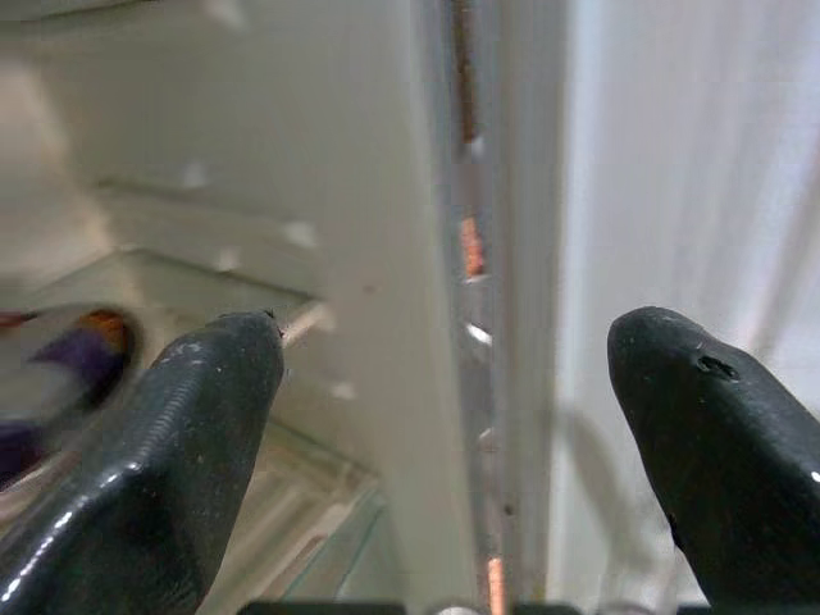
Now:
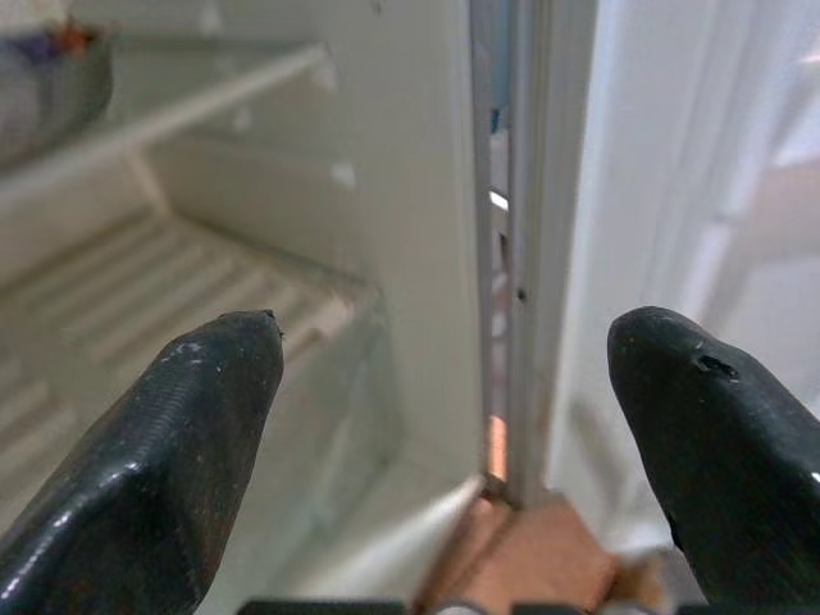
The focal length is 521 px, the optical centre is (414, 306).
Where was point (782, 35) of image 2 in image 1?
hidden
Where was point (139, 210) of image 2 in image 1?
hidden
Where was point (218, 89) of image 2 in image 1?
hidden
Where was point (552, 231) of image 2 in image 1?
[525, 461]
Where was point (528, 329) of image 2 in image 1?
[514, 527]
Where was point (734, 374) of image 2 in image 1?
on the gripper
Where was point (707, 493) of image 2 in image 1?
on the gripper
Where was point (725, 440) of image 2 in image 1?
on the gripper
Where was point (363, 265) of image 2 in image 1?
[363, 455]
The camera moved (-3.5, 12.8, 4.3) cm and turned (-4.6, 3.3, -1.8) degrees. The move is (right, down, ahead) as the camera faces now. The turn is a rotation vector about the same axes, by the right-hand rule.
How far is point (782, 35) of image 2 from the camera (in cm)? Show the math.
Match in image 1: hidden, so can't triangulate
Estimated depth: about 18.3 cm
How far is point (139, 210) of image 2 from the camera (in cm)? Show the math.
Match in image 1: hidden, so can't triangulate
Estimated depth: about 49.3 cm
